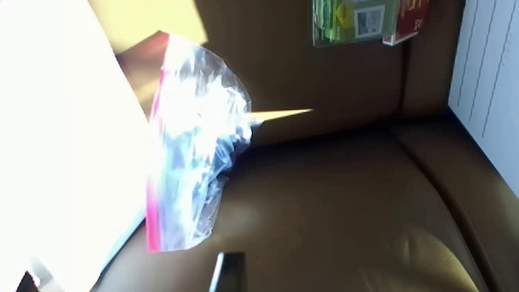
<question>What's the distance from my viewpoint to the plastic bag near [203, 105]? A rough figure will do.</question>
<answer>Estimated at 68 centimeters.</answer>
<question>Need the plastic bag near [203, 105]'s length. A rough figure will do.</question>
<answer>Approximately 25 centimeters.</answer>
